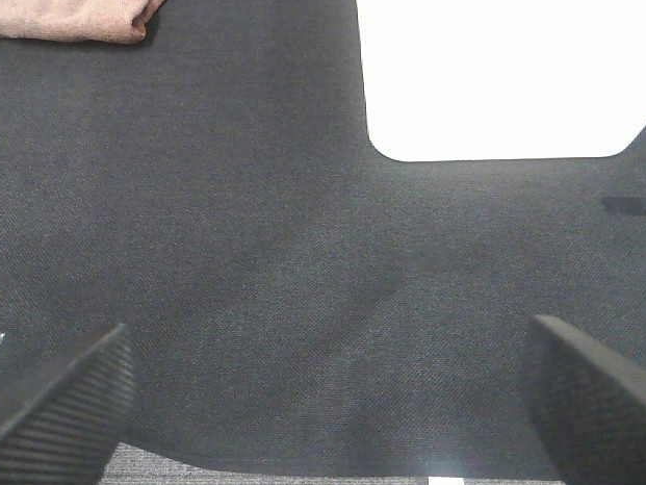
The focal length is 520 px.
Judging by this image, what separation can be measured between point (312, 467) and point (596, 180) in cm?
30.3

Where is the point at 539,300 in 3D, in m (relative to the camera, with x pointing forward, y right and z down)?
(0.360, 0.148, 0.039)

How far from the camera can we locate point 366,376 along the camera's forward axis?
33.3 centimetres

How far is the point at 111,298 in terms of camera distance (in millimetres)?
359

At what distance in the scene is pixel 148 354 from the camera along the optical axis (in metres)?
0.339

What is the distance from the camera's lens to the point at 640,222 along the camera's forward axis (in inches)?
15.43

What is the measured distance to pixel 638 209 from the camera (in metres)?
0.397

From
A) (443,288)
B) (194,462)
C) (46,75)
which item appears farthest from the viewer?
(46,75)

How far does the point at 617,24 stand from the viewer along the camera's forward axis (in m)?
0.306

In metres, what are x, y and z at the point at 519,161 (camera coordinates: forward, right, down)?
(0.421, 0.159, -0.065)

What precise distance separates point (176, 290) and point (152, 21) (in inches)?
11.76

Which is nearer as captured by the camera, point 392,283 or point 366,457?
point 366,457

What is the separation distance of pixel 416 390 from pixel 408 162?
0.597 feet

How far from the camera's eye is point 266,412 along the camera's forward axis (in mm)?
322

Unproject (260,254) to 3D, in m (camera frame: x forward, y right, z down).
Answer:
(0.377, -0.045, 0.009)

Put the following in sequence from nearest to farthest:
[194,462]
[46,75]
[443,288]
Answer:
[194,462]
[443,288]
[46,75]

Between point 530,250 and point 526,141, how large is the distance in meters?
0.088

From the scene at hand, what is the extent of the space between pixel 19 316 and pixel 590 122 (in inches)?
16.68

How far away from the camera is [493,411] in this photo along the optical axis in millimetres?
323

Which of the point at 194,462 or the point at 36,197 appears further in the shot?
the point at 36,197

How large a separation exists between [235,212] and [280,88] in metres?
0.137

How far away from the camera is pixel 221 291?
1.187ft

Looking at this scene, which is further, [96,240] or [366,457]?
[96,240]
